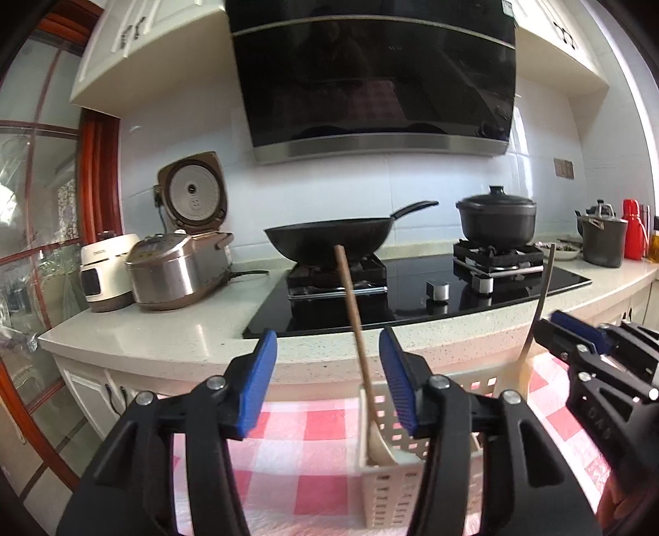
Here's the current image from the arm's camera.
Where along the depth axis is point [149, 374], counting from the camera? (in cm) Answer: About 34.0 centimeters
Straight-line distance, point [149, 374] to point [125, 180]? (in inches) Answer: About 38.9 inches
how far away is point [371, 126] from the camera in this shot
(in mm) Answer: About 676 millimeters
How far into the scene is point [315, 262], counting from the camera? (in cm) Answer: About 54.0 centimeters
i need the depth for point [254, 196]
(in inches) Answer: About 33.6 inches
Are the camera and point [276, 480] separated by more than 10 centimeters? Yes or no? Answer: Yes
